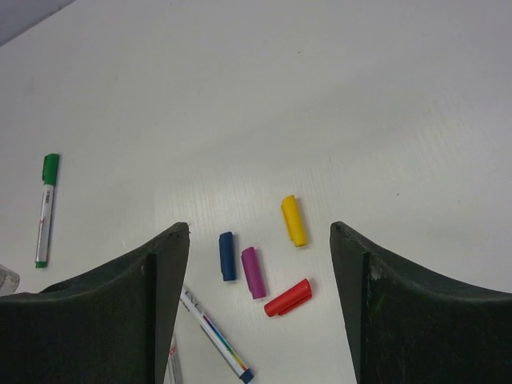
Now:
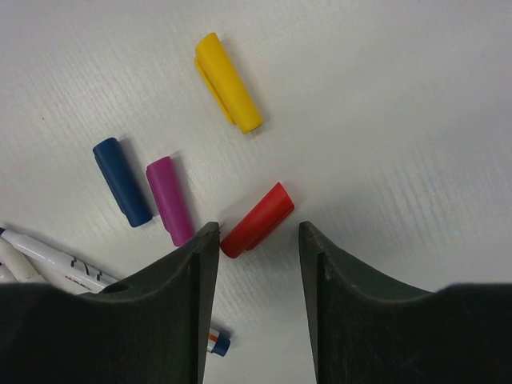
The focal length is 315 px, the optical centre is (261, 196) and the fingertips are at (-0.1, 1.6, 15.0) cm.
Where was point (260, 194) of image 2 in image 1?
[295, 283]
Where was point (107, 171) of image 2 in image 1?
[222, 247]
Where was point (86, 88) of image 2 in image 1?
[227, 206]
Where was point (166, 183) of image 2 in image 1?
[249, 262]
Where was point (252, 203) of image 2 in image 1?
[290, 287]
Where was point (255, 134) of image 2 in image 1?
[302, 249]
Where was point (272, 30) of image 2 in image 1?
[323, 199]
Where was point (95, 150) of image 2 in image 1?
[220, 235]
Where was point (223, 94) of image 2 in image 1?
[289, 224]
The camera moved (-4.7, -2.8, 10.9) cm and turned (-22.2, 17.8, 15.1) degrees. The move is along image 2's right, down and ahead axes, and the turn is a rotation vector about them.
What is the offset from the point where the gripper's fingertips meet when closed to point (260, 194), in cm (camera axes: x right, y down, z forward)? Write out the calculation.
Same point in image 1: (295, 283)
Lens distortion: small
With the camera's turn undone = (295, 283) rotated by (22.2, -17.8, -15.1) degrees = (202, 161)
Parallax in x = 202 - 260 = -58 px
Pixels from centre = 202 - 261 = -59 px
Depth = (focal length * move right - pixels from centre * move ahead) / parallax = (315 * (-4.7) - (-59) * 10.9) / (-58) = (-1480.5 - (-643.1)) / (-58) = -837.4 / (-58) = 14.4 cm
Right of the camera = (x - centre x) * depth / focal length = (260 - 261) * 14.4 / 315 = 0.0 cm
Down from the camera = (y - centre y) * depth / focal length = (194 - 196) * 14.4 / 315 = -0.1 cm
Offset = (right, down, depth) - fingertips = (0.0, -0.1, 14.4) - (-0.1, 1.6, 15.0) = (0.1, -1.7, -0.6) cm
Would closing now pinch that exact spot? maybe
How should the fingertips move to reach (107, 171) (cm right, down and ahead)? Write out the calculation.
Same point in image 1: (222, 247)
Lens distortion: small
With the camera's turn undone = (222, 247) rotated by (22.2, -17.8, -15.1) degrees = (114, 146)
Parallax in y = 146 - 171 = -25 px
Pixels from centre = 146 - 196 = -50 px
Depth = (focal length * move down - pixels from centre * move ahead) / parallax = (315 * (-2.8) - (-50) * 10.9) / (-25) = (-882 - (-545)) / (-25) = -337 / (-25) = 13.5 cm
Right of the camera = (x - centre x) * depth / focal length = (107 - 261) * 13.5 / 315 = -6.6 cm
Down from the camera = (y - centre y) * depth / focal length = (171 - 196) * 13.5 / 315 = -1.1 cm
Offset = (right, down, depth) - fingertips = (-6.6, -1.1, 13.5) - (-0.1, 1.6, 15.0) = (-6.5, -2.7, -1.5) cm
Would closing now pinch that exact spot? no
